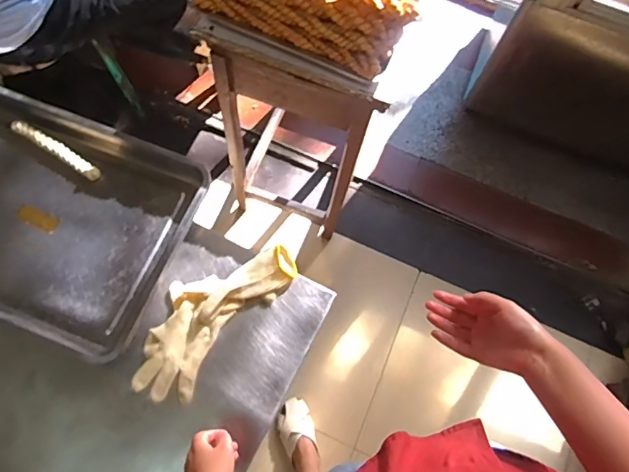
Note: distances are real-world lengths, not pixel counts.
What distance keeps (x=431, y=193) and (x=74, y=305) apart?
125.4 centimetres

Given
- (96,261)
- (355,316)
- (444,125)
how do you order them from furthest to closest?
(444,125) → (355,316) → (96,261)

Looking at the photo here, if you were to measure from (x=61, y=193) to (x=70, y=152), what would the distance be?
0.08 m

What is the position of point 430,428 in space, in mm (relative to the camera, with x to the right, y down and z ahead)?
(356, 590, 1438)

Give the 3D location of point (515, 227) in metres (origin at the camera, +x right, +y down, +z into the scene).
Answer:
(0.759, -0.031, 1.770)

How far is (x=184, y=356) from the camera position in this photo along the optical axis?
77.5cm

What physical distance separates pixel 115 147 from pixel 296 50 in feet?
1.23

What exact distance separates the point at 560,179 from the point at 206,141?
4.373ft

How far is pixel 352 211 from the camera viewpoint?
1573mm

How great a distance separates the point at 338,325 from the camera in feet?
4.93

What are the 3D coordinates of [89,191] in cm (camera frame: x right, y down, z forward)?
(-40.8, -8.0, 85.0)

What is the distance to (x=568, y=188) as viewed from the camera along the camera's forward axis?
1.79m

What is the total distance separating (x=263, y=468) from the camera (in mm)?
1309

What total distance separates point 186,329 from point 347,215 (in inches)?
34.28

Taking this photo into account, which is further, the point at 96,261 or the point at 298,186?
the point at 298,186

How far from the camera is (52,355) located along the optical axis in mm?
781

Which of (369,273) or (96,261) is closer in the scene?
(96,261)

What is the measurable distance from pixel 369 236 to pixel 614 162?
105.4 cm

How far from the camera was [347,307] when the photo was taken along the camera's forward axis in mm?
1522

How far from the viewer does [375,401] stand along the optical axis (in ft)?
4.75

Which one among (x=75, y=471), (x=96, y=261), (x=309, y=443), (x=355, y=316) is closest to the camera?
(x=75, y=471)

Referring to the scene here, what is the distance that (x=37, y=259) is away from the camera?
2.618 feet

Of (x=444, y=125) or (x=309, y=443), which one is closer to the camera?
(x=309, y=443)
